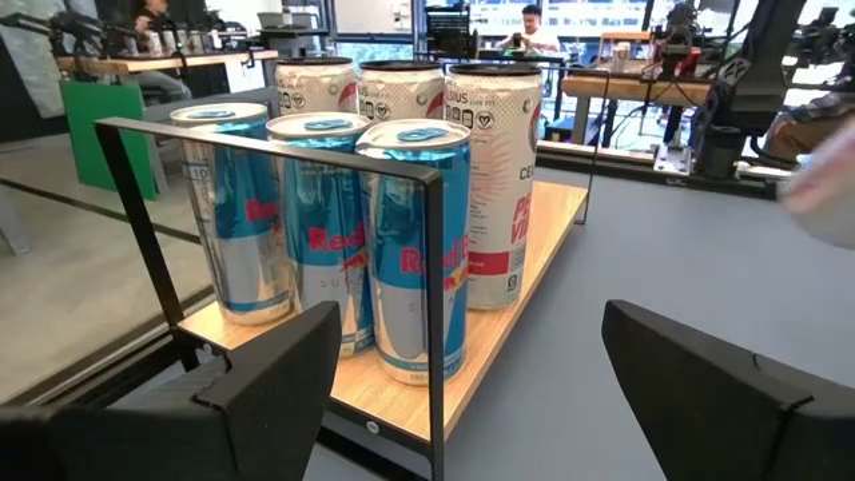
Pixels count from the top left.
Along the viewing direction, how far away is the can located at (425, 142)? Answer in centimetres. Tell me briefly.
Approximately 19.3 centimeters.

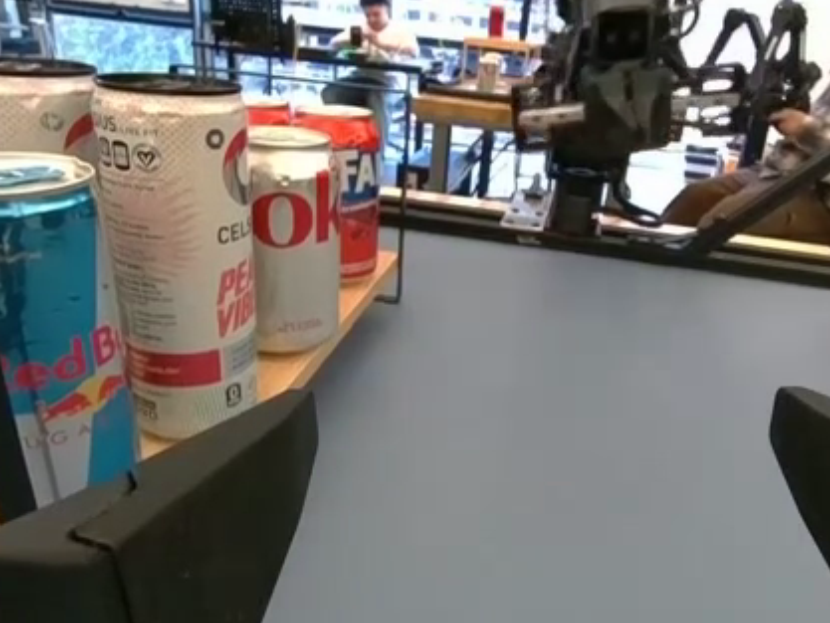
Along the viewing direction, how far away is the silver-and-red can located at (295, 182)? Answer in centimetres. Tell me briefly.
Approximately 33.0 centimeters.

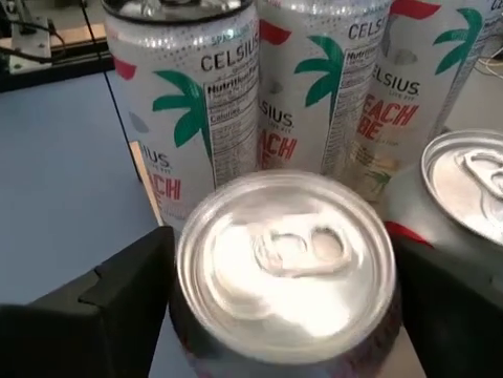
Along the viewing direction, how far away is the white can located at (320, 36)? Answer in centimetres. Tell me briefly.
Approximately 13.3 centimeters.

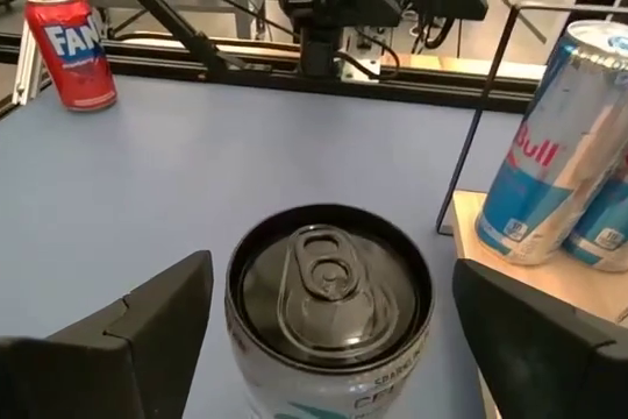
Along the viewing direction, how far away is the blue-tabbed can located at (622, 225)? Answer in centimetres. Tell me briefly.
Approximately 21.9 centimeters.

